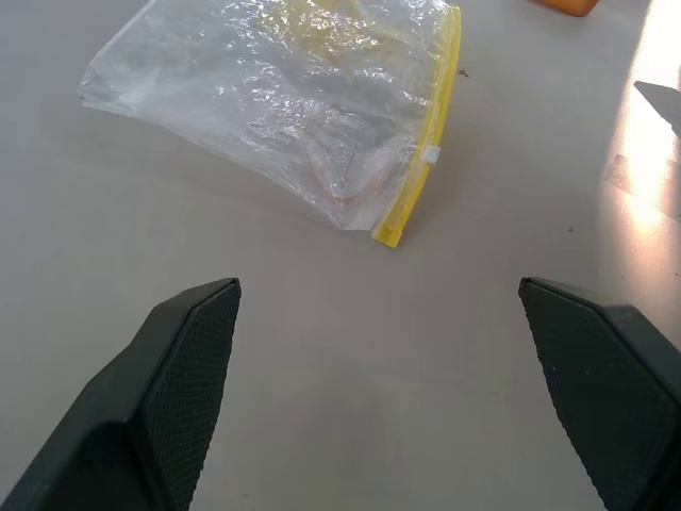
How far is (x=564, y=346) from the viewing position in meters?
0.08

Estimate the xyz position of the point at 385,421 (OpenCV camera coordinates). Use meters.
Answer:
(0.013, 0.046, 0.120)

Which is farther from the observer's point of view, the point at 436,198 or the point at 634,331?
the point at 436,198

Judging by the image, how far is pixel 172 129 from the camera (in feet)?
0.59

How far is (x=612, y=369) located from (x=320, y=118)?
16.5cm

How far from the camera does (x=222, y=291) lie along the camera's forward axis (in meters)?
0.09

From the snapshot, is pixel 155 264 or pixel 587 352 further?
pixel 155 264

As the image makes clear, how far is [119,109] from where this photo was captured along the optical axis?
18.2 cm

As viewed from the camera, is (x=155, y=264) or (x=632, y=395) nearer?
(x=632, y=395)

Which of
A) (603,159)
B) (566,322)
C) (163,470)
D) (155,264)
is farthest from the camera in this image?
(603,159)

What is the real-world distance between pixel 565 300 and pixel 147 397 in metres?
0.08

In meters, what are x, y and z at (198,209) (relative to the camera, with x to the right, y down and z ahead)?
(-0.055, -0.019, 0.162)

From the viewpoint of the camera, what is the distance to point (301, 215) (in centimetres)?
16.9

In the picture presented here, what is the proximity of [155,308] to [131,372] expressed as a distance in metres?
0.02

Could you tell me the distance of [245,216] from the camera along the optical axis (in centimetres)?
16.4

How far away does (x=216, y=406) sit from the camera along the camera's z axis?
82 millimetres

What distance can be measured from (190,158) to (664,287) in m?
0.21

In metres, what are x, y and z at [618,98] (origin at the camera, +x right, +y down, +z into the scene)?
(0.189, -0.109, 0.282)

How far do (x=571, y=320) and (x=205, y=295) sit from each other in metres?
0.07

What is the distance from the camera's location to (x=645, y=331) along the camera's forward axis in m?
0.07

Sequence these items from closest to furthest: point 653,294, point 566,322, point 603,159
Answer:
1. point 566,322
2. point 653,294
3. point 603,159

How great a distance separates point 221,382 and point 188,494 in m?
0.02

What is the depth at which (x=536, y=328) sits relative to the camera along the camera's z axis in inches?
3.68
